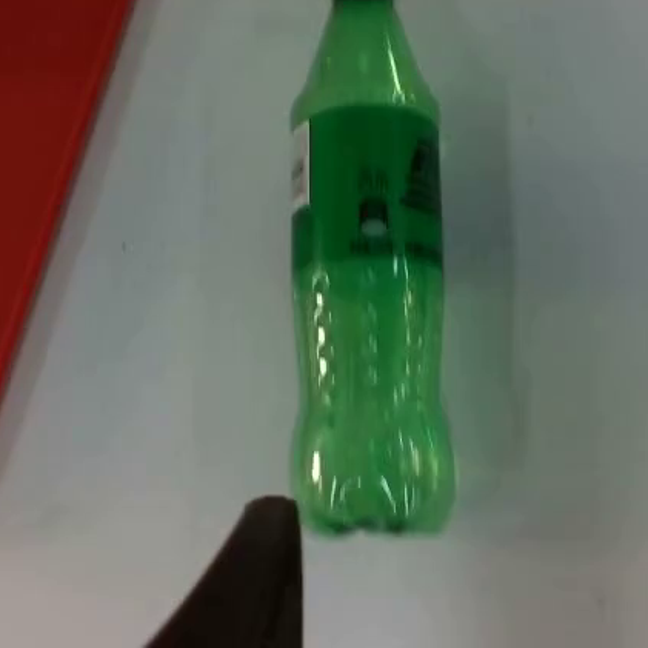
true width of the green label:
5.7 cm
depth at the bottle:
33.1 cm
the bottle seen at [371, 451]–the green label seen at [365, 170] distance:
10.5 cm
